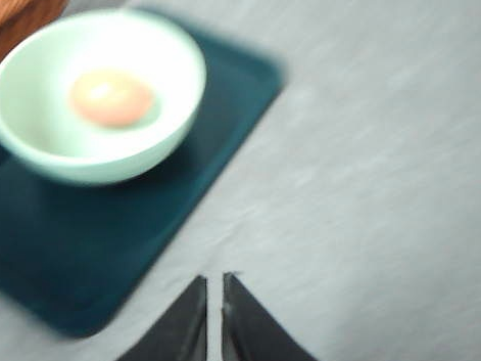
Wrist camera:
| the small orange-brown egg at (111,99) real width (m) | 0.040 |
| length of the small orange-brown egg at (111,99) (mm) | 60 |
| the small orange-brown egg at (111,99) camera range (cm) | 31.7 |
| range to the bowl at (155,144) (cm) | 27.5 |
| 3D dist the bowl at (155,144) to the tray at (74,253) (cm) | 8.9 |
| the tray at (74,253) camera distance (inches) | 11.6 |
